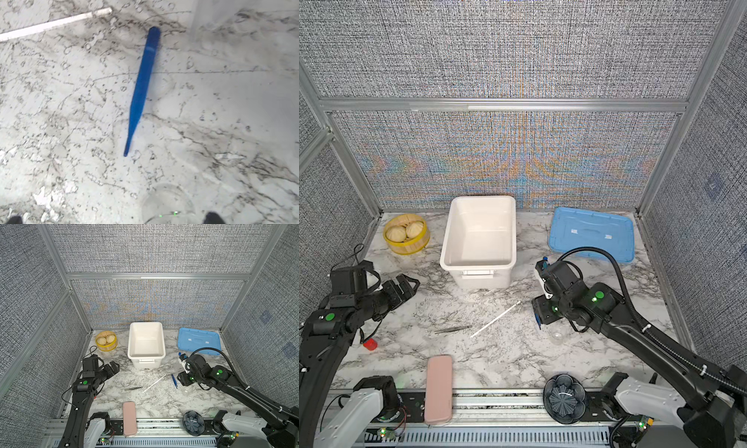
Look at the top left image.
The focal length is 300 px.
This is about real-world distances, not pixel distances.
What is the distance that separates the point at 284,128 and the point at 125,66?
141 millimetres

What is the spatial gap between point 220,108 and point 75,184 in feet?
0.46

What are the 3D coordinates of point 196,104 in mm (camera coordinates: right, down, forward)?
(38, -8, 266)

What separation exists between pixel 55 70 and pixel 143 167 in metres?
0.11

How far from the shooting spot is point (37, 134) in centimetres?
26.4

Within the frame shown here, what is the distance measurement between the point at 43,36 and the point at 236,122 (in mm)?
185

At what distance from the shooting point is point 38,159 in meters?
0.27

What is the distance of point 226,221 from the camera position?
27.2 cm

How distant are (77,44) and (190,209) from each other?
16.5cm

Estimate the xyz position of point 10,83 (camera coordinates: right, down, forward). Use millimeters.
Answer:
(-130, -25, 261)

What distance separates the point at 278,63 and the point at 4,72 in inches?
9.59

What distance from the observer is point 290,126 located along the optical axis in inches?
10.60

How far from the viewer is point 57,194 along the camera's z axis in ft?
0.88

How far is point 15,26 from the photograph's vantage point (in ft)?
0.85

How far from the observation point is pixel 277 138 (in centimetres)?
27.0

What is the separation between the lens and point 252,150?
0.27 m

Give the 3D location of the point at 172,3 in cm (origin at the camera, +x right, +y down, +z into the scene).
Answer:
(1.9, -9.2, 26.1)

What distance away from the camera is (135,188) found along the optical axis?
0.27 metres
